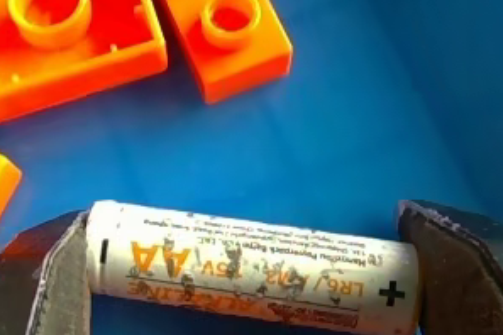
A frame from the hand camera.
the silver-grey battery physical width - 1.4 cm
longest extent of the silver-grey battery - 4.7 cm
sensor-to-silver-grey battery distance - 9.4 cm
